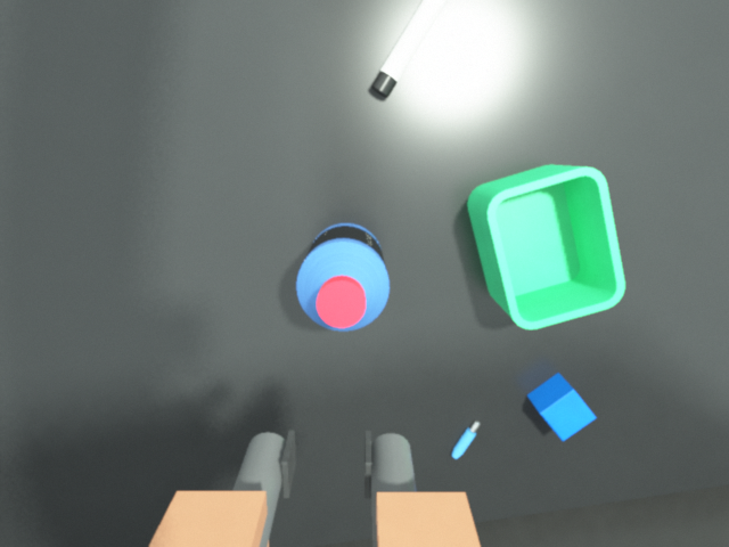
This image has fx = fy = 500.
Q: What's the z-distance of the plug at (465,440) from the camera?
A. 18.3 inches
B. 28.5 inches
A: A.
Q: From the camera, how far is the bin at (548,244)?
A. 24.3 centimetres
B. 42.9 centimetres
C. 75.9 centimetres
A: B.
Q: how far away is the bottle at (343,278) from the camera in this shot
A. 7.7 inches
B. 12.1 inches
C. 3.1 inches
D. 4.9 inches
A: B.
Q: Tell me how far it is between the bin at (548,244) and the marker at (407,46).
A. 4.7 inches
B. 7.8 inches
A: B.
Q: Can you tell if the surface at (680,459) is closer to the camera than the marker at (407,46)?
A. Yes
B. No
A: B.
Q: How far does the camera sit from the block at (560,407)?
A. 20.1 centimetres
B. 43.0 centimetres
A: B.
